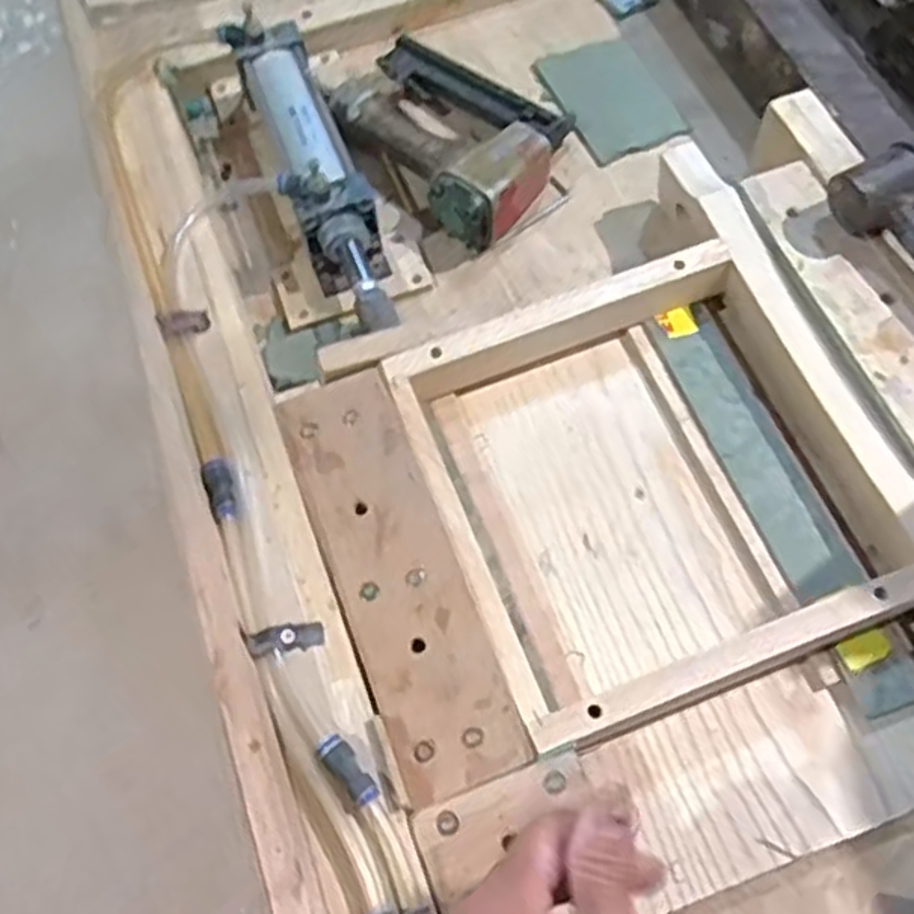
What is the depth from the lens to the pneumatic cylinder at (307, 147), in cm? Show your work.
Edges: (246, 4), (385, 328)
Actual span across the line of sight ~ 28.5 cm
Span in pixels = sqrt((385 - 246)**2 + (328 - 4)**2) = 353 px
Focal length ~ 920 px
Depth = focal length * actual span / span in pixels = 920 * 28.5 / 353 = 74.3 cm
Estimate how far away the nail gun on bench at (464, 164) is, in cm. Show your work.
Edges: (379, 58), (533, 203)
Actual span across the line of sight ~ 18.2 cm
Span in pixels = sqrt((533 - 379)**2 + (203 - 58)**2) = 212 px
Depth = focal length * actual span / span in pixels = 920 * 18.2 / 212 = 79.0 cm
